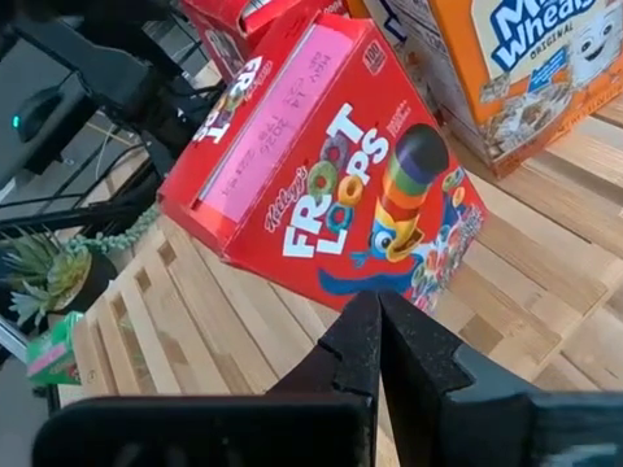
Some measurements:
### For point [135, 349] and point [479, 112], whose distance to the camera is larger?
Point [135, 349]

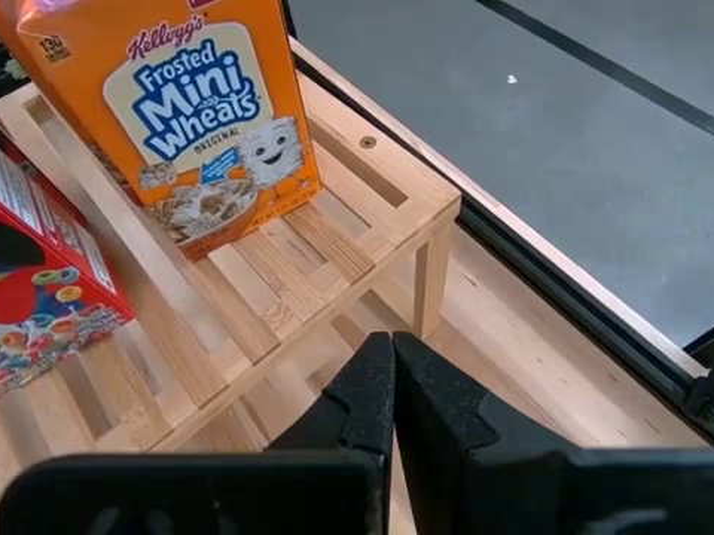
### For point [210, 400] and point [647, 382], whose distance to the camera is larger?
Point [647, 382]

